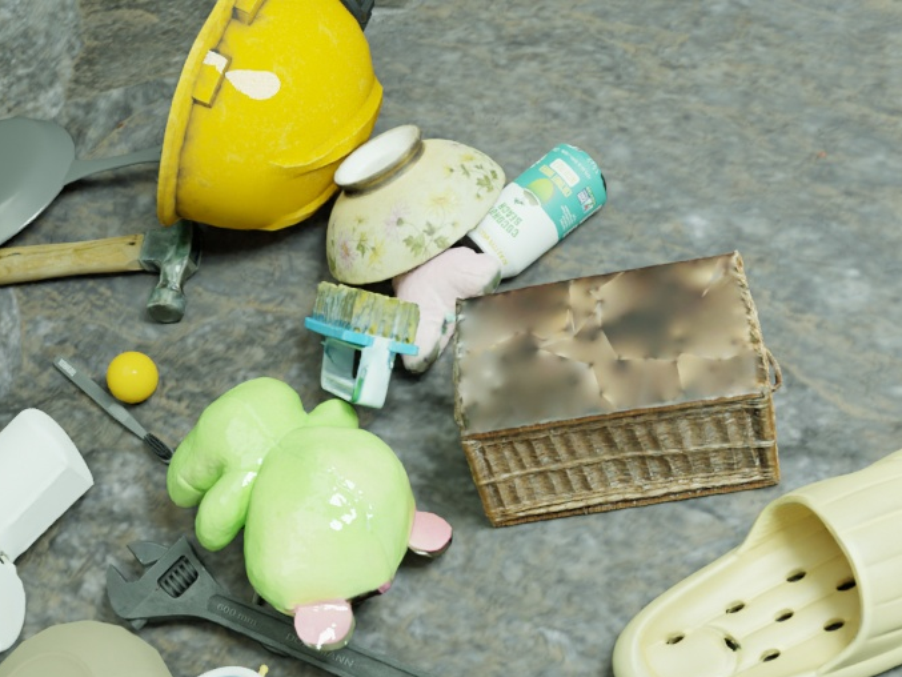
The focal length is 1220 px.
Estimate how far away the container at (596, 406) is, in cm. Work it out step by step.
Opposite edges: (455, 421), (779, 369)
Physical size parallel to the image plane ≈ 20.6 cm
Size in pixels = sqrt((779 - 455)^2 + (421 - 369)^2) = 328 px
Distance from the camera = focal length * physical size / size in pixels = 1220 * 20.6 / 328 = 76.6 cm
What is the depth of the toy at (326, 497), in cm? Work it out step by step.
Opposite edges: (209, 405), (386, 591)
Physical size parallel to the image plane ≈ 17.0 cm
Size in pixels = sqrt((386 - 209)^2 + (591 - 405)^2) = 257 px
Distance from the camera = focal length * physical size / size in pixels = 1220 * 17.0 / 257 = 80.7 cm
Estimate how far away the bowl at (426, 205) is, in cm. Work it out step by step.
Opposite edges: (329, 271), (502, 168)
Physical size parallel to the image plane ≈ 14.8 cm
Size in pixels = sqrt((502 - 329)^2 + (271 - 168)^2) = 201 px
Distance from the camera = focal length * physical size / size in pixels = 1220 * 14.8 / 201 = 89.8 cm
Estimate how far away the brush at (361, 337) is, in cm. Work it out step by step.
Opposite edges: (360, 288), (360, 406)
Physical size parallel to the image plane ≈ 8.3 cm
Size in pixels = 406 - 288 = 118 px
Distance from the camera = focal length * physical size / size in pixels = 1220 * 8.3 / 118 = 85.8 cm
